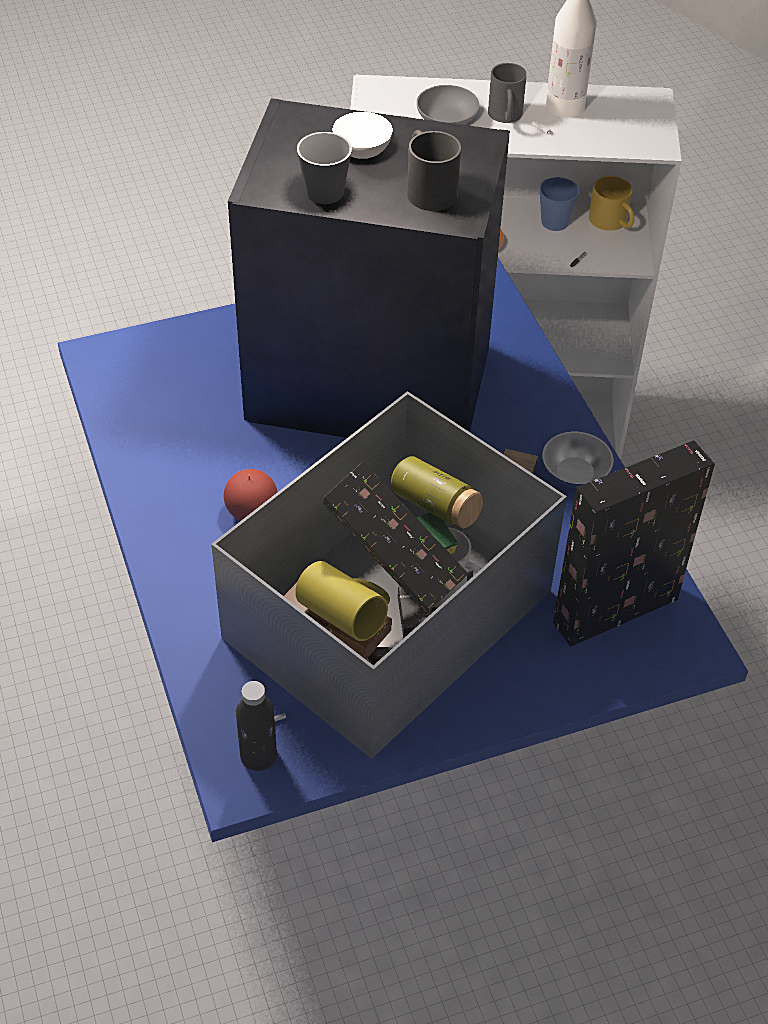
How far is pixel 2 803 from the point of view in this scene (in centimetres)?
294.5

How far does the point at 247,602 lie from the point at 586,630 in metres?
0.503

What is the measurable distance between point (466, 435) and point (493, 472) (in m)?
0.067

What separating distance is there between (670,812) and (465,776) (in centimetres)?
39.9

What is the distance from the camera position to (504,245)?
10.322 feet

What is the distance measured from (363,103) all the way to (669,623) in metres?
1.264

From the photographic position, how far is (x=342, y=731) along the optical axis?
7.050 feet

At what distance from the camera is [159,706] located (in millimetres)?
3092

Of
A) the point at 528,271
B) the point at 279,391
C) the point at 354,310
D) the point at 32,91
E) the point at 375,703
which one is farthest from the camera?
the point at 32,91

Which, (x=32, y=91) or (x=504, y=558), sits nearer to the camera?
(x=504, y=558)

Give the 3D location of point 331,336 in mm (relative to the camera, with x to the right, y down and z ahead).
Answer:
(-80, -269, 2356)

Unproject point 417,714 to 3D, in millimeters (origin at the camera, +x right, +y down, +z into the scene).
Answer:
(47, 286, 2177)

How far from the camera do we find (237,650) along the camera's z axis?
2.246m

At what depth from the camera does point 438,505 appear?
216.6cm

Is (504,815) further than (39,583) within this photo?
No

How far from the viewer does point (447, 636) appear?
210.1cm

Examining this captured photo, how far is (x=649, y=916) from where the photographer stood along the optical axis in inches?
111.00
